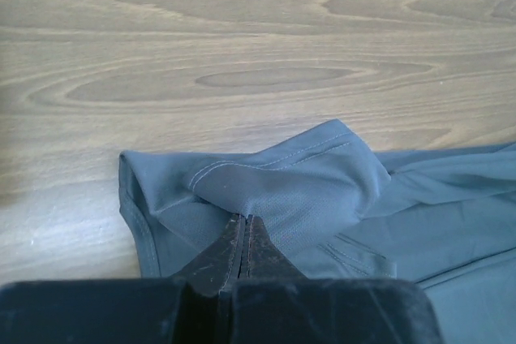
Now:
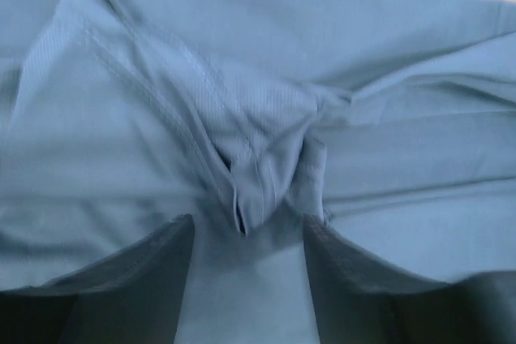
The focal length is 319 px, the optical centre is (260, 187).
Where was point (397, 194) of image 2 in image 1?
[430, 278]
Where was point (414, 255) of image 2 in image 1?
[452, 320]
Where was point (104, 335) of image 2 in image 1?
on the gripper
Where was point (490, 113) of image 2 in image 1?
[470, 214]
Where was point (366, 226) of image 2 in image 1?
hidden
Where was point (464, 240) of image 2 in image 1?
[481, 302]
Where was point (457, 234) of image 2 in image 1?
[475, 298]
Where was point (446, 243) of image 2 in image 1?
[470, 307]
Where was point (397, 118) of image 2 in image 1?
[418, 229]
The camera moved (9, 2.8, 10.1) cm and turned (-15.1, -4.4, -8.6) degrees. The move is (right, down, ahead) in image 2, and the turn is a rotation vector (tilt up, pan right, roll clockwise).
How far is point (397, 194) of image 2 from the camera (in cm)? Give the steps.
In image 1: (430, 278)
Lens distortion: small
Without the rotation = (430, 278) rotated by (15.1, 4.4, 8.6) degrees = (444, 220)
Parallax in x = 444 − 397 = 47 px
Pixels from centre = 444 − 260 = 184 px
Depth = (focal length × move right − pixels from centre × move ahead) ÷ parallax = (319 × 9 − 184 × 10.1) ÷ 47 = (2871 − 1858.4) ÷ 47 = 1012.6 ÷ 47 = 21.5 cm
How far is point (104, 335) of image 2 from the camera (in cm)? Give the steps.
In image 1: it moves with the camera, so can't triangulate
Estimated depth ≈ 6.5 cm
